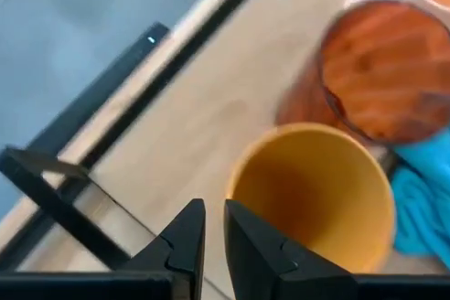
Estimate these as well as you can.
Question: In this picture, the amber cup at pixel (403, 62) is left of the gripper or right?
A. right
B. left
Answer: A.

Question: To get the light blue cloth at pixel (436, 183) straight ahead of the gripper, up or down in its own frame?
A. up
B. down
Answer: B.

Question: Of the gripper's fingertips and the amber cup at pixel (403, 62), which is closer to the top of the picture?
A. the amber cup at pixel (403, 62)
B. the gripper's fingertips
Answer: A.

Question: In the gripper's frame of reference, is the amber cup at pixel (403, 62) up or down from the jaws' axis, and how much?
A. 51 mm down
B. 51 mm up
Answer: B.

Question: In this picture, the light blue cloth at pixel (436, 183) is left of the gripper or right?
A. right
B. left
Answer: A.

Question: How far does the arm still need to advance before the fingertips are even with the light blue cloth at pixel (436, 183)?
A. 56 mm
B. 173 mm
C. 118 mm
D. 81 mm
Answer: B.

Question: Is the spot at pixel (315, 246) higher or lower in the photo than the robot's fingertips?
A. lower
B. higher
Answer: A.

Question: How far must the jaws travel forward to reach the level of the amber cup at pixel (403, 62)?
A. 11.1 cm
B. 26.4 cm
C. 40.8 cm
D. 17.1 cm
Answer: A.

